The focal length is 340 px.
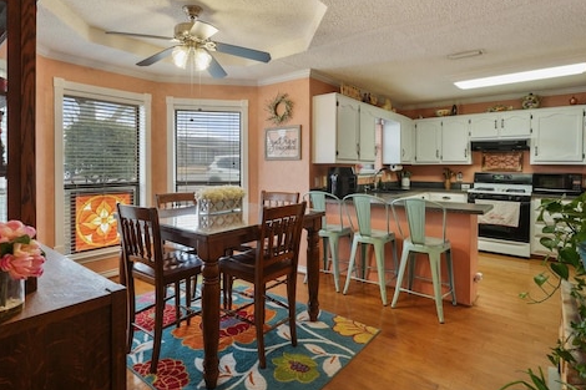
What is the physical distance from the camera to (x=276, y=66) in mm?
3653

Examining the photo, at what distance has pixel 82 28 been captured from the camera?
2.62 m

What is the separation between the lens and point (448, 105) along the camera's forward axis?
577 cm

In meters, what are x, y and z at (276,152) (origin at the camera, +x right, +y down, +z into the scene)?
(-0.22, -0.55, 4.19)

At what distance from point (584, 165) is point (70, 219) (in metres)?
6.31

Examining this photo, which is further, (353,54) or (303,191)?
(303,191)

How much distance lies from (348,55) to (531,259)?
11.9ft

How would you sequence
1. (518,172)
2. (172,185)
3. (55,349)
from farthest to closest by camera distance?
(518,172), (172,185), (55,349)

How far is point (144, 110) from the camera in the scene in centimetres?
374

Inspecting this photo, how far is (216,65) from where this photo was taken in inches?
103

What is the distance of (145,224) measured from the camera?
1930 mm

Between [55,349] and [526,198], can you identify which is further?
[526,198]

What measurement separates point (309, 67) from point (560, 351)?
3.45 metres

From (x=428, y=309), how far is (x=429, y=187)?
3421 millimetres

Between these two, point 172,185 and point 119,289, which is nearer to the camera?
point 119,289

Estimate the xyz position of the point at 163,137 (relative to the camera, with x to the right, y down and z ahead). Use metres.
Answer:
(-1.57, -0.70, 3.91)

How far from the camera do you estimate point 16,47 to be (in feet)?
3.09

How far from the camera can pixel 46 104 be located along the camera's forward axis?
9.85ft

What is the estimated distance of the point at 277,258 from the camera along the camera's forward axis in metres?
2.17

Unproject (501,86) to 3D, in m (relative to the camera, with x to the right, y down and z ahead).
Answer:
(2.85, -1.51, 4.69)

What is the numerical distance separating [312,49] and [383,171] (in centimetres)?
309

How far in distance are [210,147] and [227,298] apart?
202 centimetres

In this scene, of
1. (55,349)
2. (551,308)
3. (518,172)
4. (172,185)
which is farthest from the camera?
(518,172)
